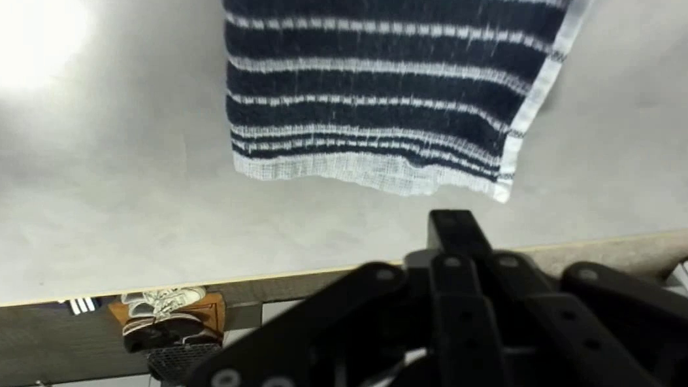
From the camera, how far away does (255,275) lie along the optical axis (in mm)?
376

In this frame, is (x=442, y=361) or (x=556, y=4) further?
(x=556, y=4)

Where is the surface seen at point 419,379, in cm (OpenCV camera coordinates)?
(1.4, 3.4, 8.8)

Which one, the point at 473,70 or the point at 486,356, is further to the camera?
the point at 473,70

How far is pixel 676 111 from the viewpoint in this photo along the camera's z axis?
281 mm

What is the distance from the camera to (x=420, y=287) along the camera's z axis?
0.124 m

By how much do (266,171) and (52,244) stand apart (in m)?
0.170

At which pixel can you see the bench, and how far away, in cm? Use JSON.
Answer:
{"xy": [112, 219], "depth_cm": 31.4}

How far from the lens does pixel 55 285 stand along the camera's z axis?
1.188ft

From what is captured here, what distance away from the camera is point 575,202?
337mm

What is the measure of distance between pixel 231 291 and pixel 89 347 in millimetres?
697

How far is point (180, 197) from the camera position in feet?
0.999

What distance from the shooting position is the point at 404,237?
1.161 ft

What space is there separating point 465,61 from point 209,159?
0.154m

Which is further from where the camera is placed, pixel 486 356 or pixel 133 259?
pixel 133 259

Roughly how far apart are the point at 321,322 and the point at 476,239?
0.200 feet

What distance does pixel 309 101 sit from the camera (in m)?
0.236

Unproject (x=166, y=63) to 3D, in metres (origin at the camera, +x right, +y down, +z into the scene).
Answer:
(-0.085, -0.063, 0.235)
